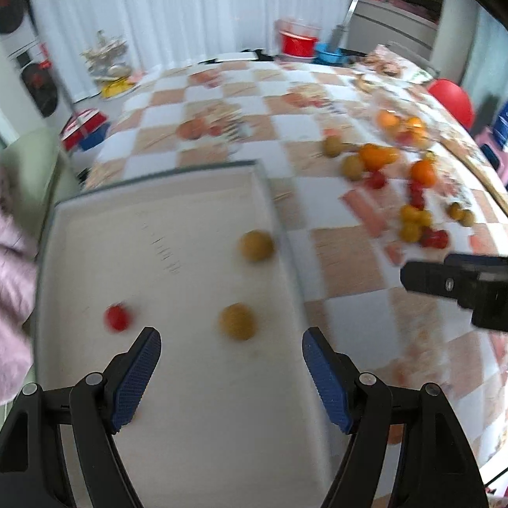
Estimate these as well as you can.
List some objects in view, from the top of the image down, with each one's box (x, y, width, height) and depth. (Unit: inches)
orange fruit: [376, 109, 24, 20], 9.7 in
brown round fruit: [323, 136, 22, 22], 9.1 in
yellow fruit: [341, 154, 24, 27], 8.6 in
orange fruit: [410, 159, 27, 29], 8.0 in
white tray: [36, 163, 297, 345], 5.9 in
small red fruit: [367, 171, 20, 19], 8.5 in
yellow fruit: [400, 204, 20, 19], 7.6 in
yellow fruit: [417, 210, 16, 17], 7.5 in
yellow fruit: [399, 222, 23, 21], 7.4 in
brown round fruit: [239, 230, 36, 33], 7.1 in
brown round fruit: [218, 303, 39, 37], 6.2 in
small red fruit: [104, 304, 27, 28], 6.4 in

